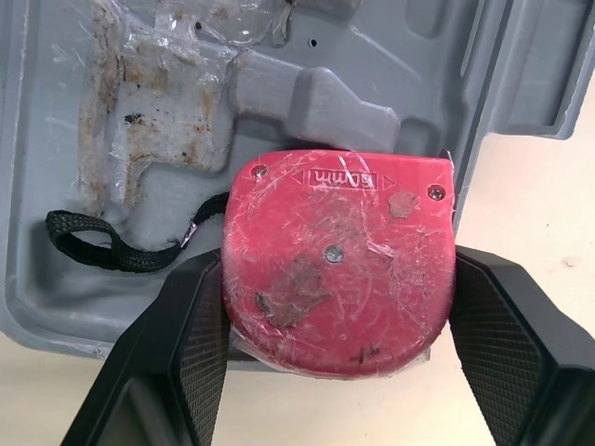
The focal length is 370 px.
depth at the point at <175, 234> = 10.9cm
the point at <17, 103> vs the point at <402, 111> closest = The point at <17, 103>
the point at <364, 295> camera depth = 8.5cm
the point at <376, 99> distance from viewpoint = 11.6cm
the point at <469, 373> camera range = 8.7cm
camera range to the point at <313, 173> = 9.2cm
